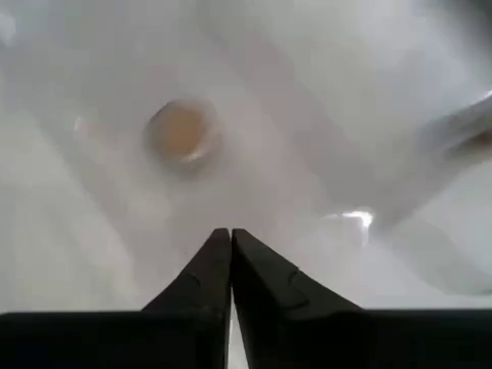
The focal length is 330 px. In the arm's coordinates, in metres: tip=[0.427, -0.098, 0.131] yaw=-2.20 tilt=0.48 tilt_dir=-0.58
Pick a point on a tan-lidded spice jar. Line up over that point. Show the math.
Tan-lidded spice jar: at (180, 130)
Spot straight below the gripper: (221, 234)
Offset right in the picture ≈ -0.030 m
Offset up in the picture ≈ 0.077 m
Picture right, in the arm's axes = (cos(yaw), sin(yaw)) = (cos(-2.20), sin(-2.20)) = (-0.589, -0.808)
Picture up, in the arm's axes = (-sin(yaw), cos(yaw)) = (0.808, -0.589)
Move = offset right × picture right + offset up × picture up = -0.030 × (-0.589, -0.808) + 0.077 × (0.808, -0.589) = (0.080, -0.021) m
Goal = tip + move = (0.427, -0.098) + (0.080, -0.021) = (0.507, -0.119) m
Length of the move = √(0.080² + (-0.021)²) = 0.083 m
Lined up before the move (within 0.02 m)? 0.083 ≥ 0.02, so no
